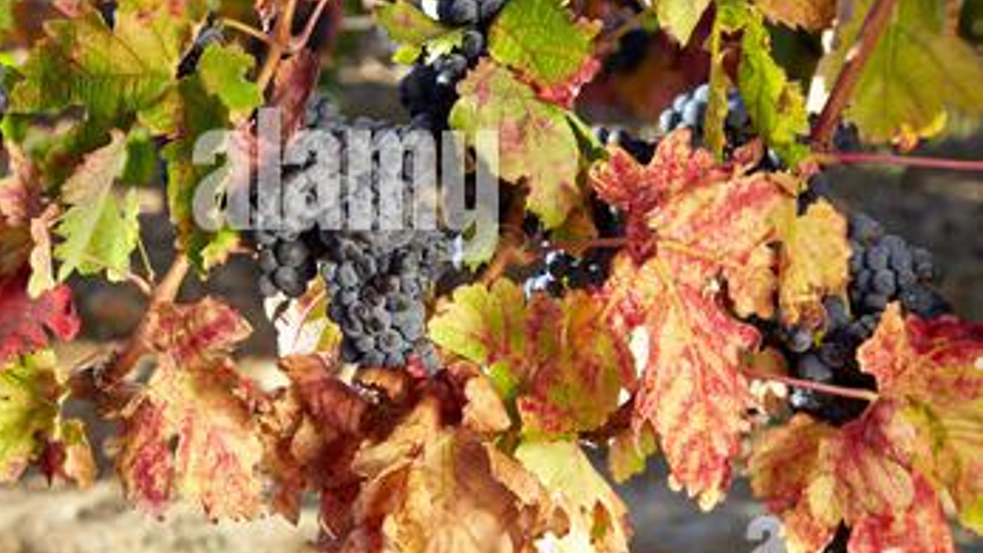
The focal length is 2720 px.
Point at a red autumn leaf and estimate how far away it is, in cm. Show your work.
Location: (703, 293)
Edge pixels: (701, 500), (706, 151)
Span in pixels = √((706 - 701)² + (500 - 151)²) = 349 px
Actual span ≈ 16.1 cm
Distance from the camera = focal length × actual span / span in pixels = 2720 × 16.1 / 349 = 125.5 cm
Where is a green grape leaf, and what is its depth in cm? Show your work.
Location: (205, 163)
Edge pixels: (194, 265), (222, 46)
Span in pixels = √((222 - 194)² + (265 - 46)²) = 221 px
Actual span ≈ 10.0 cm
Distance from the camera = focal length × actual span / span in pixels = 2720 × 10.0 / 221 = 123.1 cm
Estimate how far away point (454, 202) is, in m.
1.270
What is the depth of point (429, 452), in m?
1.262
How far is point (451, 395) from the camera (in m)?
1.294
